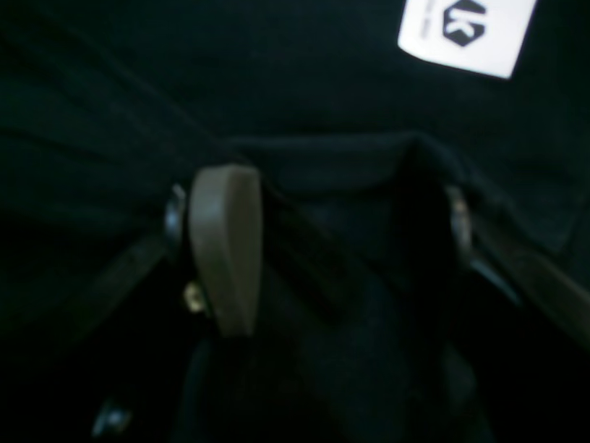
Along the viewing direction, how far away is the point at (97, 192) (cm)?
12.9

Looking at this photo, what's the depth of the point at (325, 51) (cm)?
13.2

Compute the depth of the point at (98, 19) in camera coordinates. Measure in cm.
13.7

